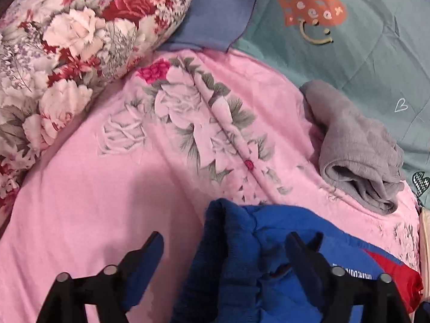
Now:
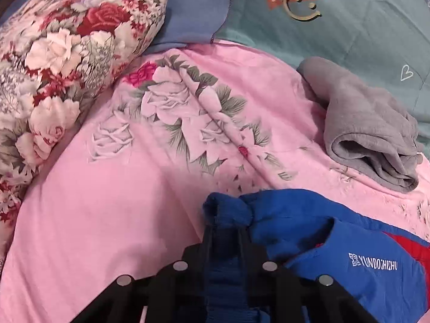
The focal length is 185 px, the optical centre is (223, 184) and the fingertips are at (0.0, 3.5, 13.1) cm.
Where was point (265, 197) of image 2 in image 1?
[266, 209]
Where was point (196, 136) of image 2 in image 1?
[207, 143]
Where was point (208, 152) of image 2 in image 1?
[217, 161]
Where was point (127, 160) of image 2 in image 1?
[140, 159]
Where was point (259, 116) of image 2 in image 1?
[265, 133]
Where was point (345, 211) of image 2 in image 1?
[330, 227]
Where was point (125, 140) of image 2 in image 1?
[137, 138]
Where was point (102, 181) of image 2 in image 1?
[112, 176]
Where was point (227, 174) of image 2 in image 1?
[232, 184]
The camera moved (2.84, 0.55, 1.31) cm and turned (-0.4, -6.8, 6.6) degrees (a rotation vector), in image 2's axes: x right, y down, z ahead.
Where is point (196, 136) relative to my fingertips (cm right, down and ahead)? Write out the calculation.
Same point in image 1: (207, 143)
Lens distortion: small
With the camera's turn undone = (207, 143) rotated by (0.4, 6.8, -6.6) degrees = (224, 143)
Disparity in x = 224 − 196 = 28 px
Pixels from centre = 224 − 223 = 1 px
Depth = (focal length × move right − pixels from centre × move ahead) / disparity = (185 × 2.84 − 1 × 1.31) / 28 = (525.4 − 1.31) / 28 = 524.09 / 28 = 18.7 cm
Right of the camera ≈ -2.8 cm
Down from the camera ≈ -5.0 cm
From the fingertips = (right, down, depth) − fingertips = (-2.8, -5.0, 18.7) − (0.0, 3.5, 13.1) = (-2.8, -8.5, 5.6) cm
Between the fingers? no
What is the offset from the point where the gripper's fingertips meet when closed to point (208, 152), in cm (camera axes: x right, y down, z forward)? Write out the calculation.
Same point in image 1: (217, 161)
Lens distortion: small
With the camera's turn undone = (217, 161) rotated by (0.4, 6.8, -6.6) degrees = (236, 159)
Disparity in x = 236 − 208 = 28 px
Pixels from centre = 236 − 223 = 13 px
Depth = (focal length × move right − pixels from centre × move ahead) / disparity = (185 × 2.84 − 13 × 1.31) / 28 = (525.4 − 17.03) / 28 = 508.37 / 28 = 18.2 cm
Right of the camera = (x − centre x) × depth / focal length = (208 − 223) × 18.2 / 185 = -1.5 cm
Down from the camera = (y − centre y) × depth / focal length = (152 − 184) × 18.2 / 185 = -3.1 cm
From the fingertips = (right, down, depth) − fingertips = (-1.5, -3.1, 18.2) − (0.0, 3.5, 13.1) = (-1.5, -6.6, 5.1) cm
Between the fingers? no
